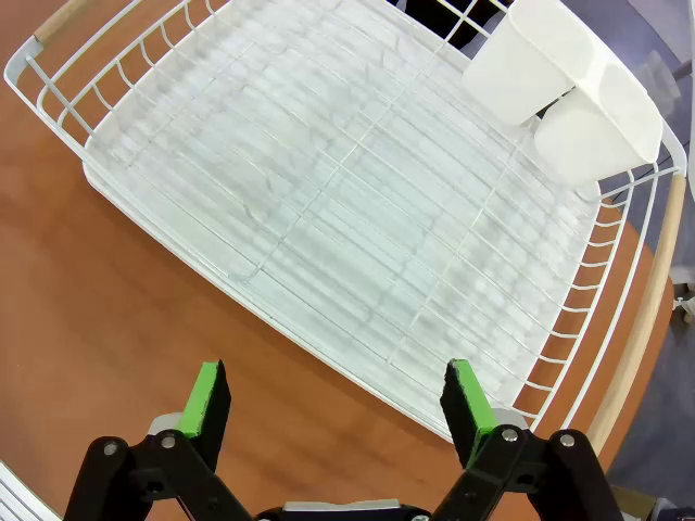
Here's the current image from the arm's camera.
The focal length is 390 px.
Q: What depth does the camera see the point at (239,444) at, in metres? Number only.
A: 0.281
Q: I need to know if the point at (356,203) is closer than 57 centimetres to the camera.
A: Yes.
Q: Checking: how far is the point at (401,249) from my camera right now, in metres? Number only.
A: 0.317
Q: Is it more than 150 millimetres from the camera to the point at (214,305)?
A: Yes.
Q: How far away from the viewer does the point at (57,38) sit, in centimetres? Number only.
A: 28.8
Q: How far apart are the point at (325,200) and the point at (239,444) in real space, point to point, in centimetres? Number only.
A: 20.7
